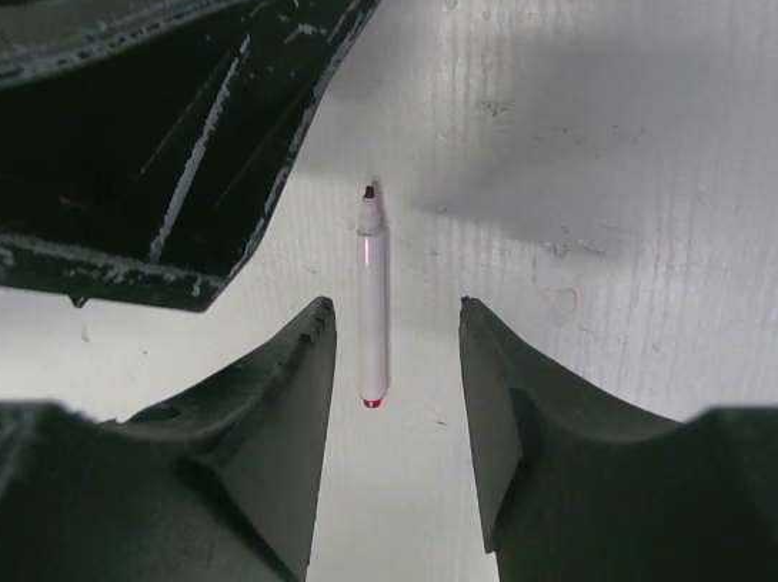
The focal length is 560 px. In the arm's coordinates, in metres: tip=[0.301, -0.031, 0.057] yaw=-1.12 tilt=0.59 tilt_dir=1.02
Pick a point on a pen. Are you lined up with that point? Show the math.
Pen: at (370, 228)
Where the gripper would land: (439, 254)
Error right in the picture: about -0.024 m
Error up in the picture: about 0.006 m
Picture right, in the arm's axes = (cos(yaw), sin(yaw)) = (cos(-1.12), sin(-1.12)) = (0.436, -0.900)
Picture up, in the arm's axes = (-sin(yaw), cos(yaw)) = (0.900, 0.436)
Move = error right * picture right + error up * picture up = -0.024 * (0.436, -0.900) + 0.006 * (0.900, 0.436) = (-0.005, 0.024) m
Goal = tip + move = (0.301, -0.031) + (-0.005, 0.024) = (0.296, -0.007) m
Distance to move = sqrt((-0.005)^2 + 0.024^2) = 0.025 m
Lined up (within 0.02 m)? 0.025 >= 0.02, so no
